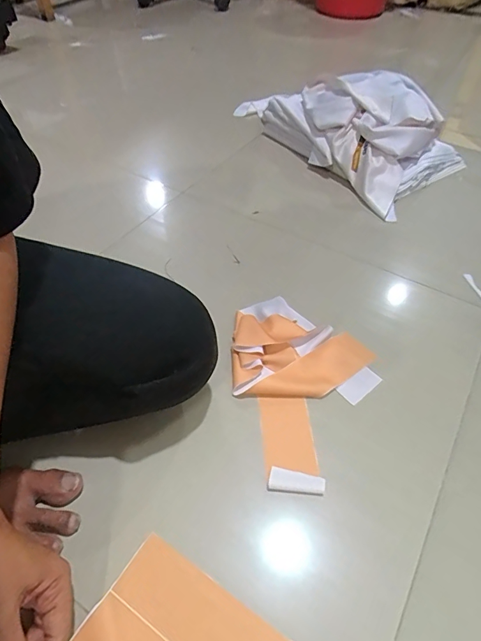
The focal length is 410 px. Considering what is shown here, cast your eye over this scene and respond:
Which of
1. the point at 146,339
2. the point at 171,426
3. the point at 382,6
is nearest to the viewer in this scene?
the point at 146,339

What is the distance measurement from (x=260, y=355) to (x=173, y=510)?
0.717 ft

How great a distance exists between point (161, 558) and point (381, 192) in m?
0.727

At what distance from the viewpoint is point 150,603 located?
378mm

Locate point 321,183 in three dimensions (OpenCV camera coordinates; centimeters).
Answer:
(17.5, -29.7, 88.4)

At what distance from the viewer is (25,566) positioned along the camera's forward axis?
12.79 inches

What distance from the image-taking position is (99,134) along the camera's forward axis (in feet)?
6.795

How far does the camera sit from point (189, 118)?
6.437ft

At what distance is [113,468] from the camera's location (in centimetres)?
46.1

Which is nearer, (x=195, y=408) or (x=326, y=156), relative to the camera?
(x=195, y=408)

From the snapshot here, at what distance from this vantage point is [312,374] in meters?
0.540

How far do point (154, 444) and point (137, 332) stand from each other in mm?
148

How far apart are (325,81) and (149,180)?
1.492 meters

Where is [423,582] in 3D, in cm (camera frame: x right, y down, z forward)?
(26.4, 37.7, 58.7)

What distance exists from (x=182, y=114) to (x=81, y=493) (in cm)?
193.7

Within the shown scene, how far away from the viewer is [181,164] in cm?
208.6

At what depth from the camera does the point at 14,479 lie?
0.419 meters

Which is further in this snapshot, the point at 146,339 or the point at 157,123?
the point at 157,123

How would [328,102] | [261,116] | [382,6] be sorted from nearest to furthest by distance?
[328,102], [261,116], [382,6]

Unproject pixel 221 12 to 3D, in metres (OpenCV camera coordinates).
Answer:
(-0.079, -1.255, 1.658)

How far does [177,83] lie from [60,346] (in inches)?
75.50

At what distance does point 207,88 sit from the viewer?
5.997 feet

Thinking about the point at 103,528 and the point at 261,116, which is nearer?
the point at 103,528
